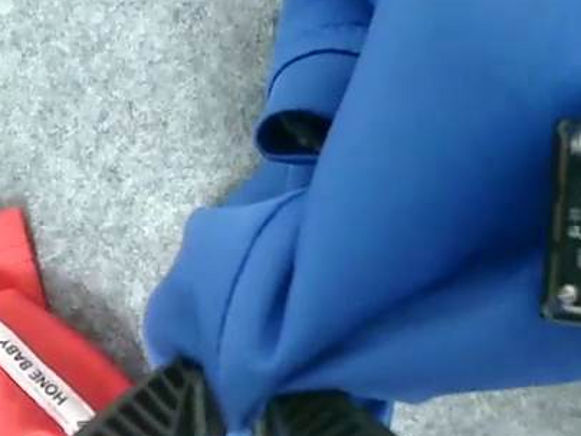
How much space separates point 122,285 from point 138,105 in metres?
0.06

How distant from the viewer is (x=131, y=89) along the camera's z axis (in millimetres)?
207

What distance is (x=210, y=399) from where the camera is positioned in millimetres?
119

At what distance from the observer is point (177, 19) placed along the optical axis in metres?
0.20

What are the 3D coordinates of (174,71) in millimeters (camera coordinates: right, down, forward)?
(-36, -46, 205)

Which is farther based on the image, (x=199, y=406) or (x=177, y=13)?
(x=177, y=13)

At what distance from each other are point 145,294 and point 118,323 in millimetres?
14

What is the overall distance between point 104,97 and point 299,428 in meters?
0.14

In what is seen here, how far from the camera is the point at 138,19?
0.20 metres

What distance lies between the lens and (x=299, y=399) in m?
0.12

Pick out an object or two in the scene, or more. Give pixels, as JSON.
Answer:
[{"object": "blue shirt", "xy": [460, 120]}]

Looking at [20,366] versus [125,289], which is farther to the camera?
[125,289]

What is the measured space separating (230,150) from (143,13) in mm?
50

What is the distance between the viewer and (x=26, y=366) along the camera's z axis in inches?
7.18

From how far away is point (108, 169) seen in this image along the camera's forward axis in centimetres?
21.1

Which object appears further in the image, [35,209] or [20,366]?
[35,209]

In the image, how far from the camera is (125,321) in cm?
21.5

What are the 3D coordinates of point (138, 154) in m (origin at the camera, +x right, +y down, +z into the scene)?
(-0.049, -0.020, 0.209)
